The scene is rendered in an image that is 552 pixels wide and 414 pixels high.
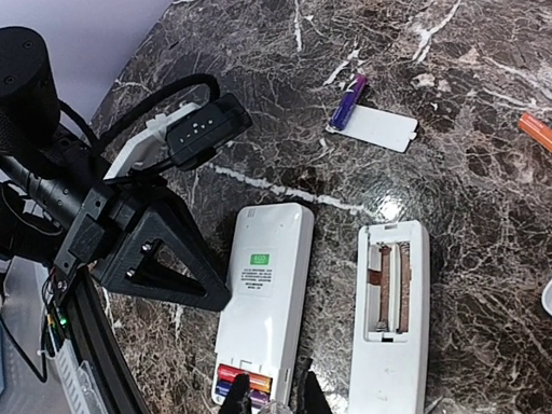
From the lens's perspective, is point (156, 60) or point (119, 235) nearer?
point (119, 235)

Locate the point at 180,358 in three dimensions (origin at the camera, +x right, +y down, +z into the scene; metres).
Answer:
(-0.074, 0.119, 0.266)

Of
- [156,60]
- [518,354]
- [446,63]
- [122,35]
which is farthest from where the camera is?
[122,35]

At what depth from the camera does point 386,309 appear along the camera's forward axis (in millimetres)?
177

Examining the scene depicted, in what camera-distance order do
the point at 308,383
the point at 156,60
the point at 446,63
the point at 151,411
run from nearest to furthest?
the point at 308,383 < the point at 446,63 < the point at 151,411 < the point at 156,60

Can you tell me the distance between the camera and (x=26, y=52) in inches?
6.17

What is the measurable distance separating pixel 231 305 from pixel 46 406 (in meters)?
0.362

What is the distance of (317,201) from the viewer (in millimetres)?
242

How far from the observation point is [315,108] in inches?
10.58

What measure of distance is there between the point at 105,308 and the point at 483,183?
358 millimetres

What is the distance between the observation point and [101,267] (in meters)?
0.212

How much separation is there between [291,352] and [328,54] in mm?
224

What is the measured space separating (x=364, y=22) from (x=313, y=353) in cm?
24.9

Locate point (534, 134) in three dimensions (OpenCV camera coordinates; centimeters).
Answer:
(13.9, -3.8, 16.3)

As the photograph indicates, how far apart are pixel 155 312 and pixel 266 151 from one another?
0.544 feet

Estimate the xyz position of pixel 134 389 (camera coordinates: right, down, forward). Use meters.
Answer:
(-0.126, 0.163, 0.286)

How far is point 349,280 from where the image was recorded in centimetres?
21.0

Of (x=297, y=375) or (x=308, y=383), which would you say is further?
(x=297, y=375)

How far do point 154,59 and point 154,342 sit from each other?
385 millimetres

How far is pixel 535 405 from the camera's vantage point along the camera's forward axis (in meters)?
0.127

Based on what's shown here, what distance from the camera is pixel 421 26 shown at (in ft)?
0.771

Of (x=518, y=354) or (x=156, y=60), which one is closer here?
(x=518, y=354)

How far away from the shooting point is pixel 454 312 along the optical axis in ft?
0.553
